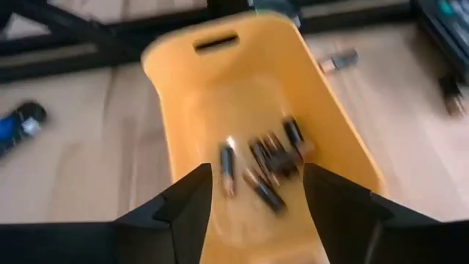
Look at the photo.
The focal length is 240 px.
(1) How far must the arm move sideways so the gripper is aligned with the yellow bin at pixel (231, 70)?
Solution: 0.019 m left
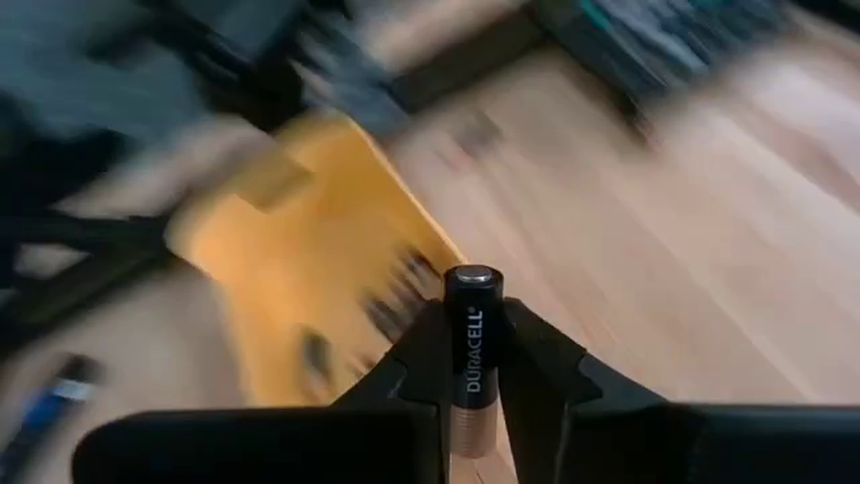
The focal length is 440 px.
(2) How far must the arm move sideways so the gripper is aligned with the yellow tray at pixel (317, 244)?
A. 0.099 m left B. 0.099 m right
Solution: A. 0.099 m left
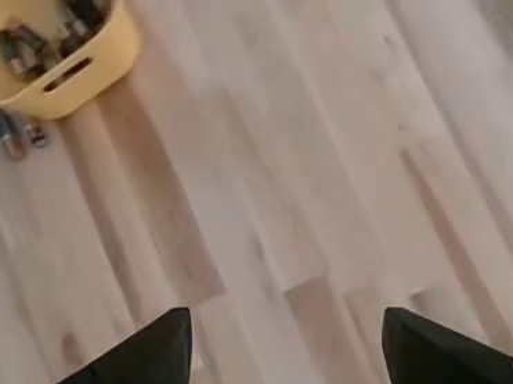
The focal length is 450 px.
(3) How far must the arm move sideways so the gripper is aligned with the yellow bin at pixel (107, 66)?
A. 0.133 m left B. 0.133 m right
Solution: A. 0.133 m left
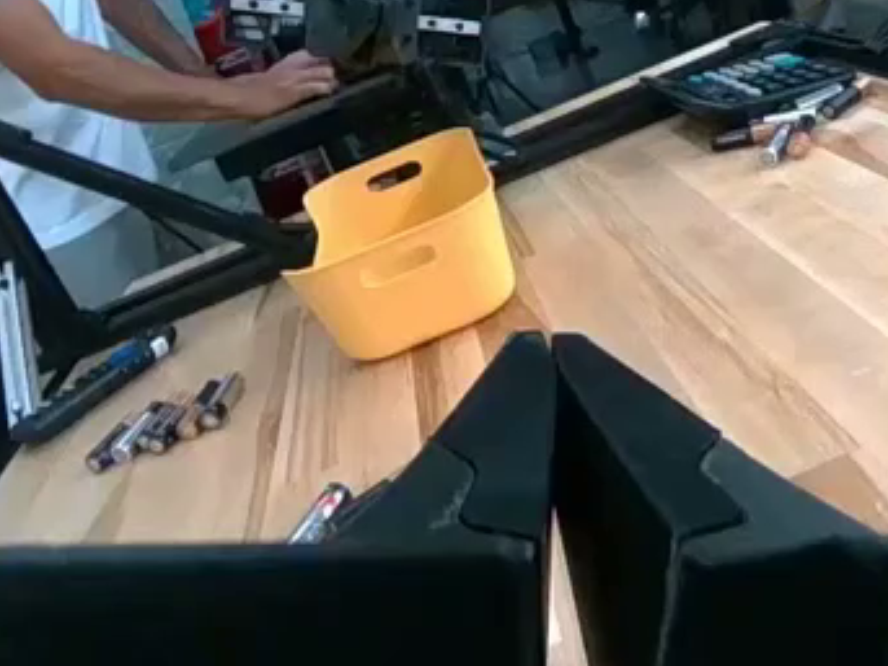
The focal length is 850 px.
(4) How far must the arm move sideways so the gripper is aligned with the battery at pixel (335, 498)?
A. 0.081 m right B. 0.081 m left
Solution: B. 0.081 m left
